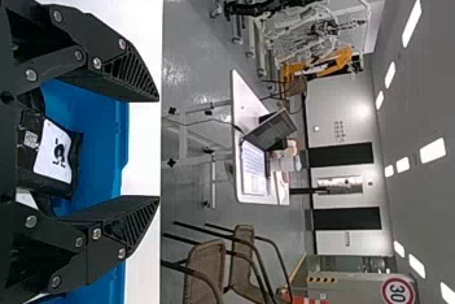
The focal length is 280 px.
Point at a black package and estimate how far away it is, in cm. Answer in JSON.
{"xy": [48, 144], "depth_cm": 28.9}
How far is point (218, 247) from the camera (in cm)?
152.8
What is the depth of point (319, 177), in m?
7.788
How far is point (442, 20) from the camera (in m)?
3.807
